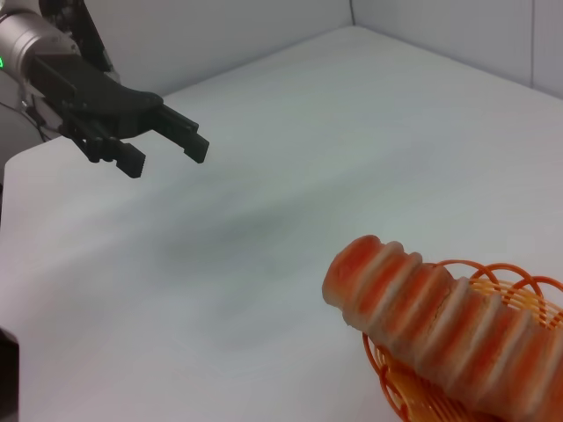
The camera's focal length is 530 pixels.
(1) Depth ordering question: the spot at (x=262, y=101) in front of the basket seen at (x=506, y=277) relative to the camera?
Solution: No.
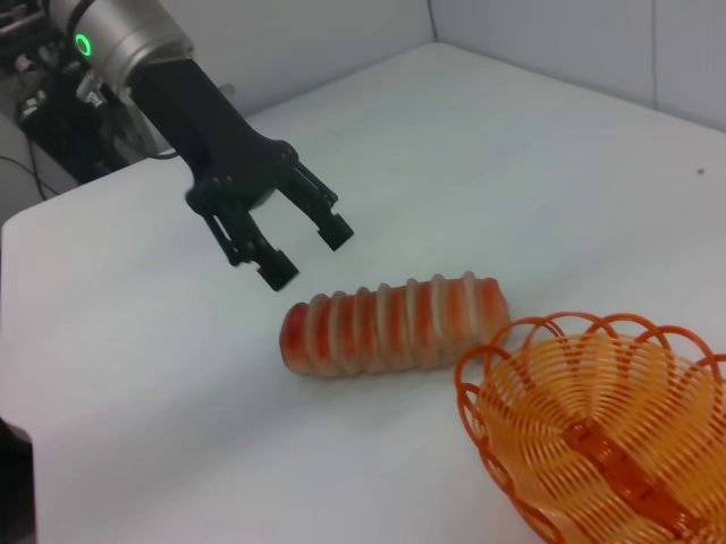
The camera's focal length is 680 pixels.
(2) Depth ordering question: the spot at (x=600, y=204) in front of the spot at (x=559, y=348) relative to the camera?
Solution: No.
